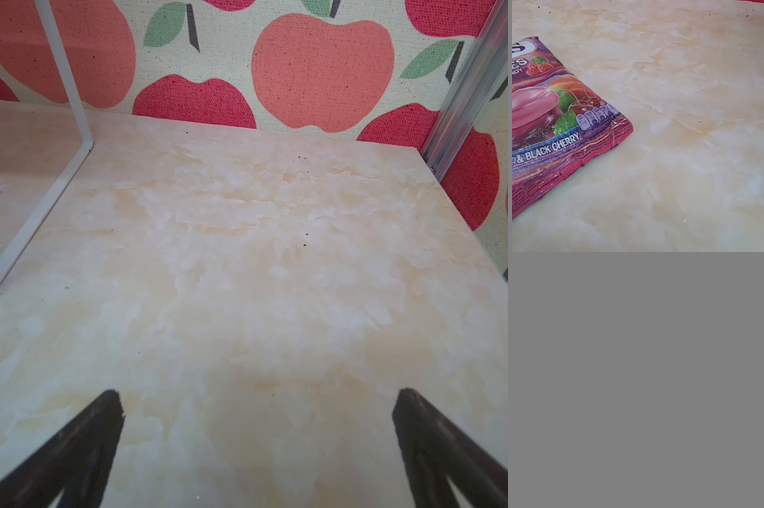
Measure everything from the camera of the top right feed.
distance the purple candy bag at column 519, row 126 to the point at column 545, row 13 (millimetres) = 214
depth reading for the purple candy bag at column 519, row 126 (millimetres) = 166
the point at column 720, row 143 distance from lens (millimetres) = 228
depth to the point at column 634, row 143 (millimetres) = 212
